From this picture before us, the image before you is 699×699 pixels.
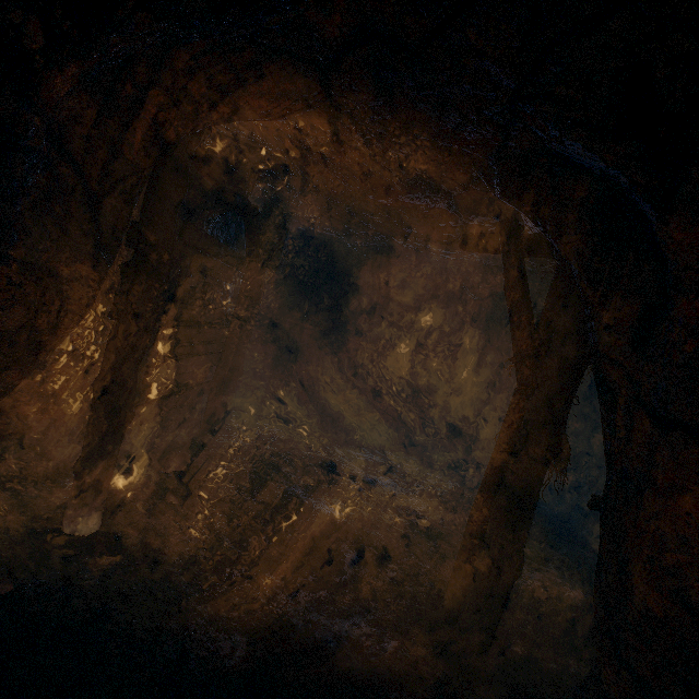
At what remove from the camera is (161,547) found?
3.68m

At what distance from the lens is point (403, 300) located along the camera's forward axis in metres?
8.05

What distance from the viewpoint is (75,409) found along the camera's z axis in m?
4.19

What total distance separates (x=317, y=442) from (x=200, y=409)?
2634 millimetres

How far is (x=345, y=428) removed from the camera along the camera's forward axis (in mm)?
8227

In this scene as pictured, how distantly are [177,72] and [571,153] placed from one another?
10.3 ft

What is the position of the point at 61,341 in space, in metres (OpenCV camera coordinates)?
(-2.78, -0.08, 3.37)

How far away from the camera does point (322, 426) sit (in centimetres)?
805

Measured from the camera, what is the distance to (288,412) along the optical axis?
340 inches

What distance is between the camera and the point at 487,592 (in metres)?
3.43

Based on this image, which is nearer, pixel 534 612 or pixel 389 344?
pixel 534 612

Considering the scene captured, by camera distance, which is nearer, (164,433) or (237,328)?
(164,433)

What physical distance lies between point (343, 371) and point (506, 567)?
213 inches

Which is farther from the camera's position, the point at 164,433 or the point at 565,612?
the point at 164,433

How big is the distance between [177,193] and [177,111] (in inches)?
26.5

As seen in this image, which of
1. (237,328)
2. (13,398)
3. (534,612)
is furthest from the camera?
(237,328)

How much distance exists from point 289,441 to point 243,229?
4.51 metres

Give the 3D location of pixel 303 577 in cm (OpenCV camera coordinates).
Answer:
(-51, 251, 386)

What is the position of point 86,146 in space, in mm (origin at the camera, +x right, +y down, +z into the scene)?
(-2126, -1639, 2828)

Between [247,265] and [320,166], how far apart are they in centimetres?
227

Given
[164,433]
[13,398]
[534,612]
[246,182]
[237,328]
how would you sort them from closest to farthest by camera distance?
1. [13,398]
2. [534,612]
3. [246,182]
4. [164,433]
5. [237,328]

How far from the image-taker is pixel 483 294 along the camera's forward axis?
7285mm

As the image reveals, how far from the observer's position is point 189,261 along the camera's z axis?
4.38 meters
